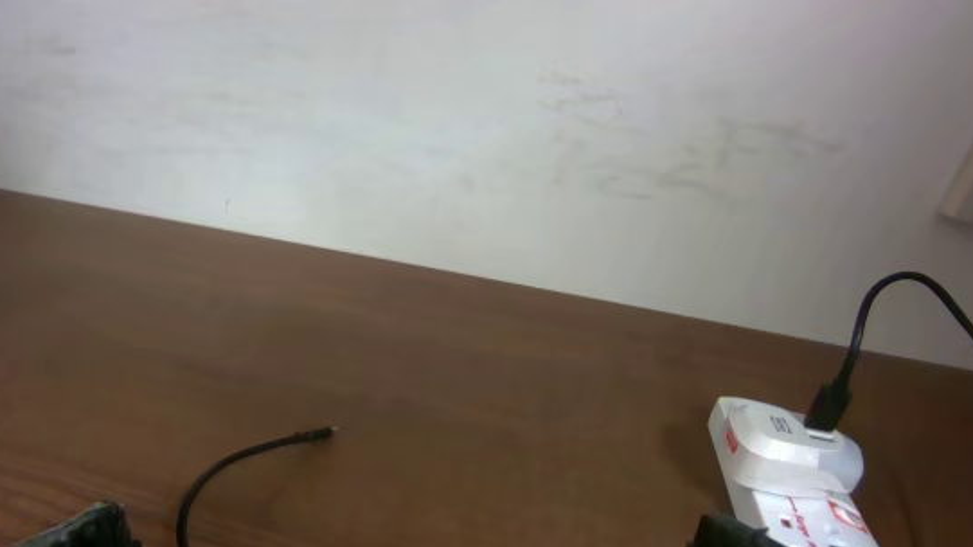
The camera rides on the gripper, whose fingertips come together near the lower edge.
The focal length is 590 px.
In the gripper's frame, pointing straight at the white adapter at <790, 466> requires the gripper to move down.
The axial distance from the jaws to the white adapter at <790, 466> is 7.6 inches.
